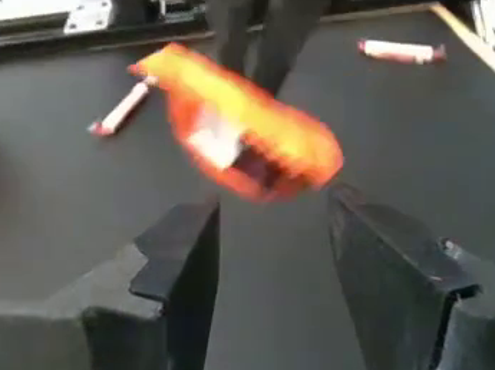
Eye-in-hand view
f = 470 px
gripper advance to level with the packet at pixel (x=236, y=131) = 0.015 m
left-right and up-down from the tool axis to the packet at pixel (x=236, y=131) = left by 0.009 m and up by 0.015 m
